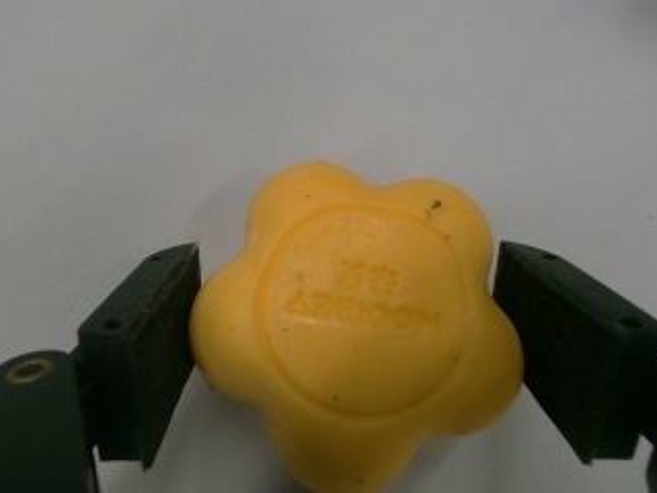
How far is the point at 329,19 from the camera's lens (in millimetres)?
140

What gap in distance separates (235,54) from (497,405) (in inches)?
4.66

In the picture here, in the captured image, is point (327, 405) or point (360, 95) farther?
point (360, 95)

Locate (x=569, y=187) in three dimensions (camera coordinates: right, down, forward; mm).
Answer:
(67, -16, 129)

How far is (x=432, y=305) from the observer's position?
6.9 cm

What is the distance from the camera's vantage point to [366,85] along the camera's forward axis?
13.4 cm

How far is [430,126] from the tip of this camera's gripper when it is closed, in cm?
5.2

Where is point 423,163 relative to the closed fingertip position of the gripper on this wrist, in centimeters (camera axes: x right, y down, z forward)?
(2.3, -3.0, 1.5)

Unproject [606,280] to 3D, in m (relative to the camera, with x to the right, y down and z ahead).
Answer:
(0.073, 0.009, 0.122)

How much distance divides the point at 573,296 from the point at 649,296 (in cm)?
6.5

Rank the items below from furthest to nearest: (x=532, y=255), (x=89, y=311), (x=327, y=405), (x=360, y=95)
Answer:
(x=360, y=95) > (x=89, y=311) > (x=532, y=255) > (x=327, y=405)

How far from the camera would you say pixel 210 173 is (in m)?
0.122

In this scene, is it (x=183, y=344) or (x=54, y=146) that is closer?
(x=183, y=344)

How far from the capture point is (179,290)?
3.08 inches

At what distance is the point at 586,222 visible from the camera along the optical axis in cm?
12.6

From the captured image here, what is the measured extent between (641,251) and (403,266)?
0.299 ft

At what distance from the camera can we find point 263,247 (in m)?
0.071

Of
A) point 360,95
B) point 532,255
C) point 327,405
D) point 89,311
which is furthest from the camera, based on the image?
point 360,95

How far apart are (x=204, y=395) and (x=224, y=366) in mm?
44

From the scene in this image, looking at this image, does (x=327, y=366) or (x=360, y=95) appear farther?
(x=360, y=95)

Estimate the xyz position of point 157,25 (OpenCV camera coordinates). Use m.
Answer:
(-0.054, -0.069, 0.135)

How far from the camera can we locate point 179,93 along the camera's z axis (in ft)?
0.422

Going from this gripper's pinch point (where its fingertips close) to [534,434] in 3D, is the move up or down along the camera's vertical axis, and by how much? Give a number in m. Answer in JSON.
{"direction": "down", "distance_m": 0.038}

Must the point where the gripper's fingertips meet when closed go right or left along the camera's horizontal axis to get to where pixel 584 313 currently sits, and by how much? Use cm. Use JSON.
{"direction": "right", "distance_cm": 3.6}

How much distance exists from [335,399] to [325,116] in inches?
3.50

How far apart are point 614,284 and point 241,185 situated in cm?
10.3

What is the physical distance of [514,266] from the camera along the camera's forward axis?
0.087 metres
